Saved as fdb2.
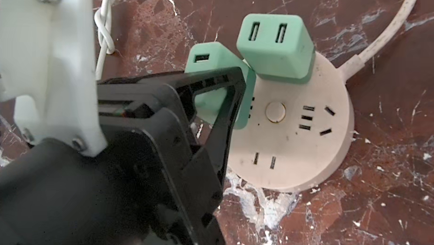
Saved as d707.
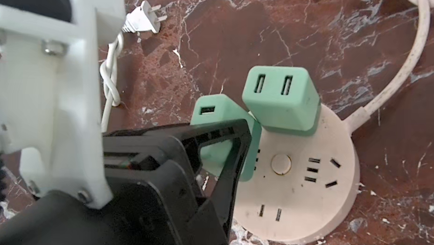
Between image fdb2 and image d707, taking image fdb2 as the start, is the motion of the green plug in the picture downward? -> yes
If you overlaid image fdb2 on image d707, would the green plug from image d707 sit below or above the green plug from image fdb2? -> below
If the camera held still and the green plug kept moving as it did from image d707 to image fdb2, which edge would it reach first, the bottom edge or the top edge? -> the top edge
